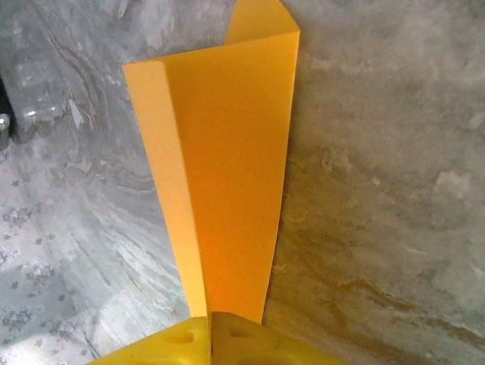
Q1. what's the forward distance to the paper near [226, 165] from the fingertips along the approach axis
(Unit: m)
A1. 0.012 meters

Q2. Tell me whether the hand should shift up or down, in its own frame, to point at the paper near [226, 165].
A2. up

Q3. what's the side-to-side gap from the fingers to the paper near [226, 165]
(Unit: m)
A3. right: 0.003 meters

